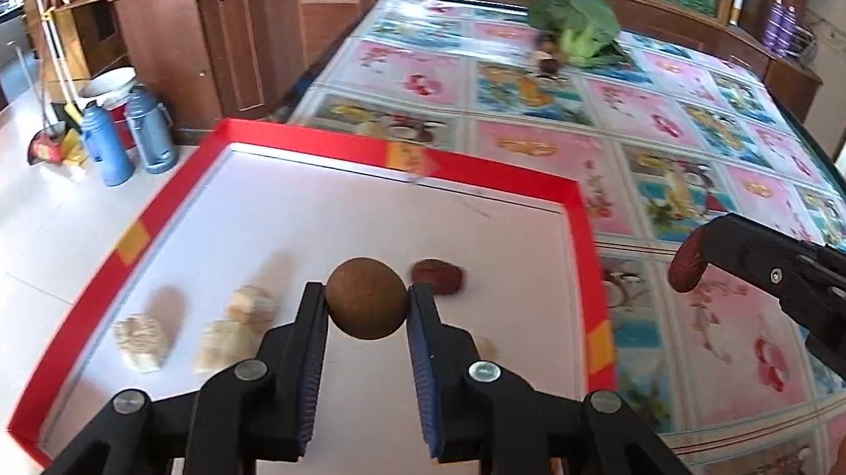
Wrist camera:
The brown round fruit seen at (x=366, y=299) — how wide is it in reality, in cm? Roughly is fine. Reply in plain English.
A grasp on the brown round fruit seen at (x=366, y=299) requires a jaw opening of about 2cm.

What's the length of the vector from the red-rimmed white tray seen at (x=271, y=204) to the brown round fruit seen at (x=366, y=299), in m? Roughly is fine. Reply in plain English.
Taking depth into account, the red-rimmed white tray seen at (x=271, y=204) and the brown round fruit seen at (x=366, y=299) are 0.16m apart.

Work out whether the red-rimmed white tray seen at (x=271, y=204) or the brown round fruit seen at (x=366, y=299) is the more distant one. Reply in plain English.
Depth comparison of the red-rimmed white tray seen at (x=271, y=204) and the brown round fruit seen at (x=366, y=299): the farther is the red-rimmed white tray.

